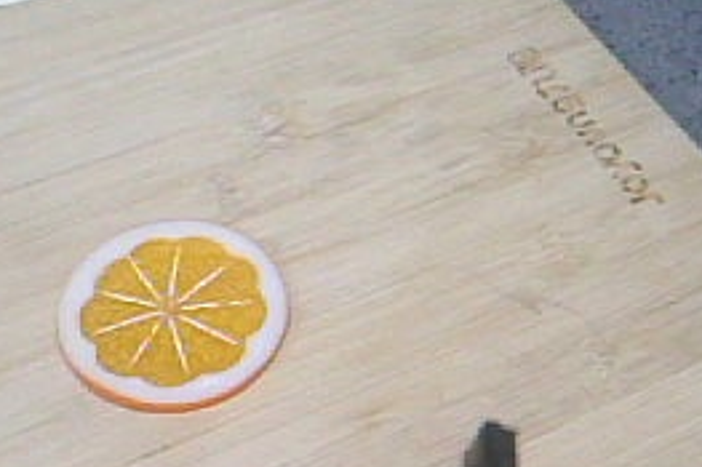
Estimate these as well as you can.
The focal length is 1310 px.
For the orange @ (172, 316), is its width over 8.2 centimetres? Write 1 for yes and 0 for no.
Answer:
0
